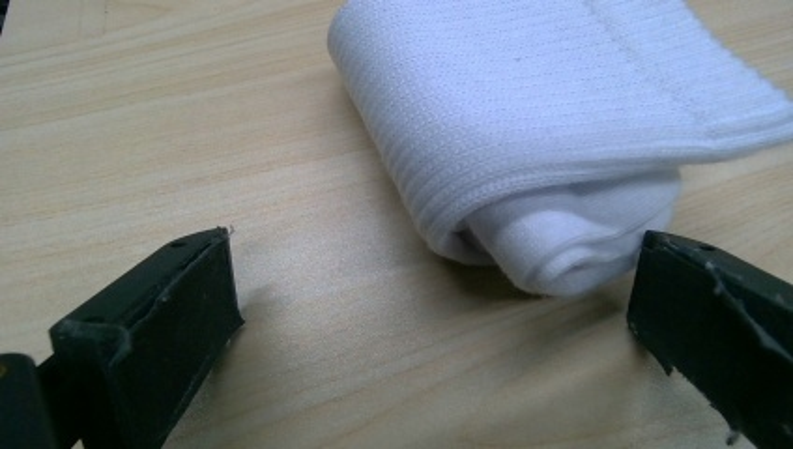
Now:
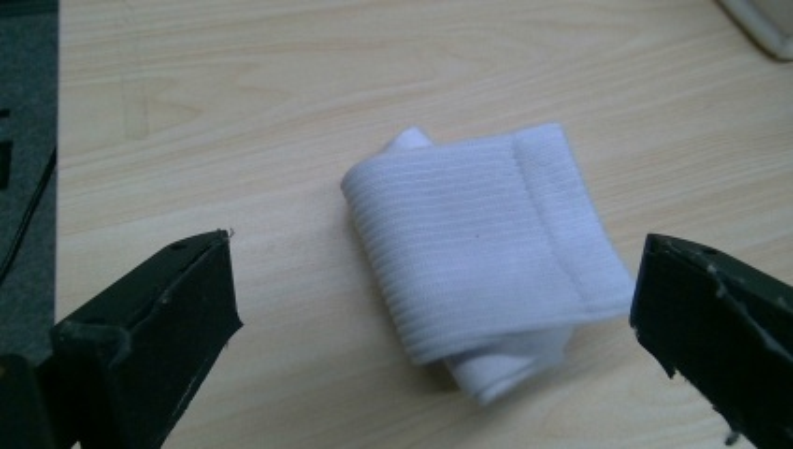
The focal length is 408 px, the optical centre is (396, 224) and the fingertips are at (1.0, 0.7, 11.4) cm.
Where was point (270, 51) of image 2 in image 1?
out of view
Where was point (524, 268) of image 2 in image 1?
[595, 89]
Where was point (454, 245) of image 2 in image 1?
[484, 69]
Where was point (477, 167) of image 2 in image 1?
out of view
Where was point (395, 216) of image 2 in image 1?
[396, 44]
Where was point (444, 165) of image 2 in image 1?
out of view
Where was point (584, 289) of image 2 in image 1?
[698, 105]
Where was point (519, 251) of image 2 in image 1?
[583, 71]
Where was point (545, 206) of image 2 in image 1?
[616, 18]
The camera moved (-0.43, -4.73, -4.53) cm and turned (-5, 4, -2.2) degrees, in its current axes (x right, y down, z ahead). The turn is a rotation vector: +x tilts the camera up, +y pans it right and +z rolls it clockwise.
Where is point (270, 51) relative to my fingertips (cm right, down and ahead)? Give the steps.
Match in image 1: out of view, so can't triangulate
Estimated depth ≈ 20.4 cm
Right of the camera ≈ -6.4 cm
Down from the camera ≈ -8.8 cm
From the fingertips = (right, down, depth) - fingertips = (-6.4, -8.8, 20.4) - (1.0, 0.7, 11.4) = (-7.4, -9.5, 9.0) cm
Is that point where the fingertips would close? no
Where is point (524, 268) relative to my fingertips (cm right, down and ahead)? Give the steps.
Match in image 1: (595, 89)
Lens distortion: small
Without the rotation = (595, 89) rotated by (5, -4, 2.2) degrees = (572, 61)
Shift in y = 61 - 268 = -207 px
Pixels from centre = 61 - 224 = -163 px
Depth = (focal length · move down - pixels from centre · move ahead) / shift = (408 · (-4.73) - (-163) · (-4.53)) / (-207) = (-1929.84 - 738.39) / (-207) = -2668.23 / (-207) = 12.9 cm
Right of the camera = (x - centre x) · depth / focal length = (524 - 396) · 12.9 / 408 = 4.0 cm
Down from the camera = (y - centre y) · depth / focal length = (268 - 224) · 12.9 / 408 = 1.4 cm
From the fingertips = (right, down, depth) - fingertips = (4.0, 1.4, 12.9) - (1.0, 0.7, 11.4) = (3.0, 0.7, 1.5) cm
Is that point where the fingertips would close? maybe
